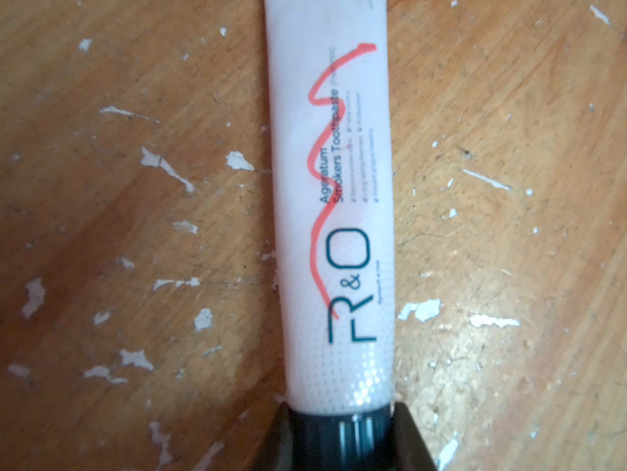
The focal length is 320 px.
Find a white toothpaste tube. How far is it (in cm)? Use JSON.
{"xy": [333, 212], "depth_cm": 8.9}
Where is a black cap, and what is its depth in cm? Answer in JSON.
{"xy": [340, 451], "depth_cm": 7.9}
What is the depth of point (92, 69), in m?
0.11
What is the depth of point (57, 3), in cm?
11.0
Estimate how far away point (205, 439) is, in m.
0.10
